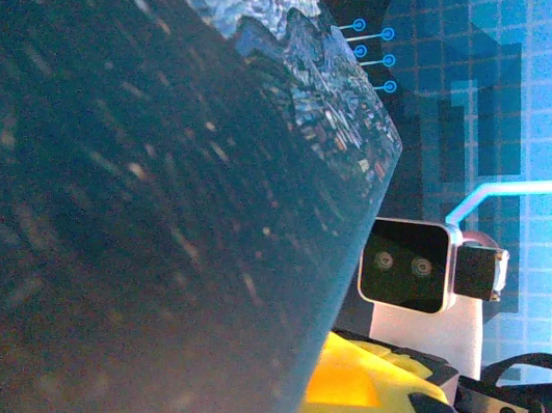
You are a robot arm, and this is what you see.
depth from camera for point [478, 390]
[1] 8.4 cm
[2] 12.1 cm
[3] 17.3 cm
3

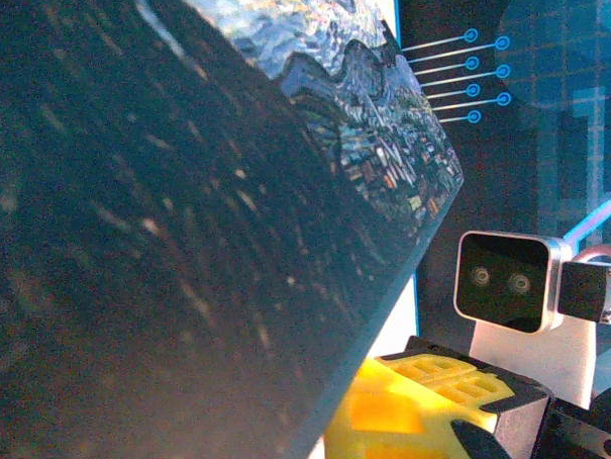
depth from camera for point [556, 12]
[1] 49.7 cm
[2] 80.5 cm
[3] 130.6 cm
1

